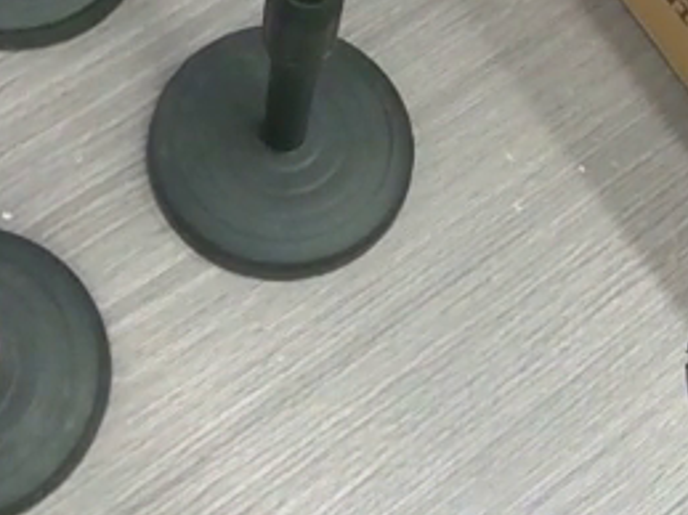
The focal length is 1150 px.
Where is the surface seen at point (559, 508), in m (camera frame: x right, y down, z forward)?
(0.085, 0.097, 0.456)

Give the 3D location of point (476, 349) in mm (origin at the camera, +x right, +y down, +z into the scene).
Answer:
(54, 36, 469)

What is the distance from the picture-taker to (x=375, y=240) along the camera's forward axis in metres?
0.469

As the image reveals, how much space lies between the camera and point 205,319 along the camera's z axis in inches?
18.11

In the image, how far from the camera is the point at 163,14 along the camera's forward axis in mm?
493

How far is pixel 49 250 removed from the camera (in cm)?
45.1

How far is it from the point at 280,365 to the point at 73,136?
12.7 cm

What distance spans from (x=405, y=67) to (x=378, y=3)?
0.033 metres

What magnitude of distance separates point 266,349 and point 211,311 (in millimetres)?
27

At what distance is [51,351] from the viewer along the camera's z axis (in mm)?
433

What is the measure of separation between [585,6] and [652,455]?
0.201m

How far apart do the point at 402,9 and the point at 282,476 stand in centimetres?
20.9

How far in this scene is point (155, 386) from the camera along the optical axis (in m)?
0.452

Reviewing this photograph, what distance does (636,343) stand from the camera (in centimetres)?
47.6

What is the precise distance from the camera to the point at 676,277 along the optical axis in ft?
1.594

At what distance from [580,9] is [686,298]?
5.48 inches

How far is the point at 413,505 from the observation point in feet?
1.475

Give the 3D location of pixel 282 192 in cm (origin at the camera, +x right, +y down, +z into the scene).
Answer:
(-2.4, -2.7, 45.9)
